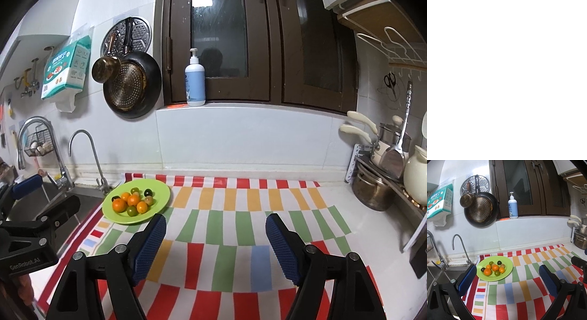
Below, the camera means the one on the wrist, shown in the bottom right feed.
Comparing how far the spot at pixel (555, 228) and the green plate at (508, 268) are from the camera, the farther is the spot at pixel (555, 228).
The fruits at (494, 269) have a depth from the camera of 37 cm.
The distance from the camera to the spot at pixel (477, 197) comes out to 36 cm.
